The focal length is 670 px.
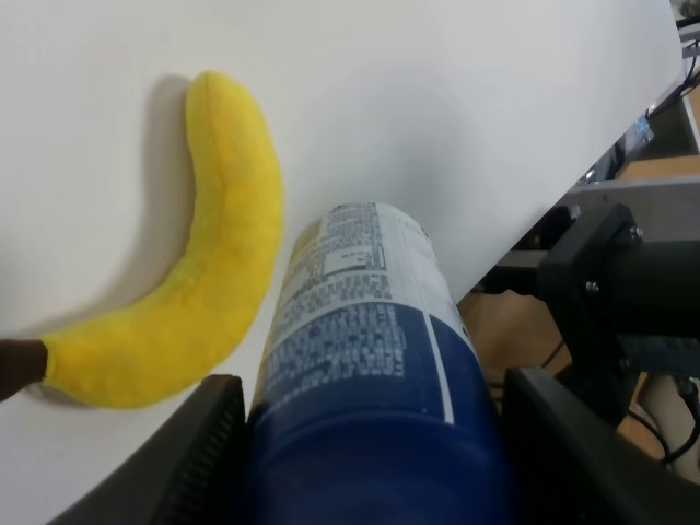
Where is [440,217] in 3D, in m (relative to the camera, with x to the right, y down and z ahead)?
(0.061, -0.033, 0.471)

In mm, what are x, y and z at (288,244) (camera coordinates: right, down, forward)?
(-38, -11, 389)

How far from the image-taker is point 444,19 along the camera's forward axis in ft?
1.532

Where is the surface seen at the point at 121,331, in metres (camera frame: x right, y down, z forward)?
(-0.102, 0.030, 0.295)

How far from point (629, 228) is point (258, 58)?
12.69 inches

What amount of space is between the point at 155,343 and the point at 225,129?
4.21 inches

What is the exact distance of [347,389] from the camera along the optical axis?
9.1 centimetres

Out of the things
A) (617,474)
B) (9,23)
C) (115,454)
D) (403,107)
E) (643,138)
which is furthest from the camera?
(643,138)

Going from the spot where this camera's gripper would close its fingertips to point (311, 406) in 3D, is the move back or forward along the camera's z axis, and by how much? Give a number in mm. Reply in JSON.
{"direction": "back", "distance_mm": 29}

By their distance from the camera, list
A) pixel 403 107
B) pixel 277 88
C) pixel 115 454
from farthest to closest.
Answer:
pixel 403 107 > pixel 277 88 > pixel 115 454

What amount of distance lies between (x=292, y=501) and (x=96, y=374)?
9.09 inches

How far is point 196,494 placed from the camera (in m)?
0.081

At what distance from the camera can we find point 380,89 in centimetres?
43.1

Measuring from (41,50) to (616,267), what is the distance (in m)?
0.391

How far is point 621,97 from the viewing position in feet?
2.023

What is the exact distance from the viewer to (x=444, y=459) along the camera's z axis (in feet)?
0.274

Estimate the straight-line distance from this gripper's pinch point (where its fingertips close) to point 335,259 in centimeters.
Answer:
3.9

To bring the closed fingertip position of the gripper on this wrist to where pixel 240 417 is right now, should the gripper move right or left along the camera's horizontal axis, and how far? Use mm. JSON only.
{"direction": "left", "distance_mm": 21}

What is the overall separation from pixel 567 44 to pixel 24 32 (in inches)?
16.66

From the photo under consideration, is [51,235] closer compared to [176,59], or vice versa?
[51,235]

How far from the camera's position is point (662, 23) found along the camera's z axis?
66.0 centimetres

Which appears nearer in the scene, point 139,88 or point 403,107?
point 139,88

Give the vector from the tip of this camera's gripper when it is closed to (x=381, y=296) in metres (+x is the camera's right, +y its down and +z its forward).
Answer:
(0.001, -0.022, 0.004)

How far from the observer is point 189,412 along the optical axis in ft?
0.308

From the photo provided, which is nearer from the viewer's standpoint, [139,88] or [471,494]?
[471,494]

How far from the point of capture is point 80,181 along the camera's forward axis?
0.315 meters
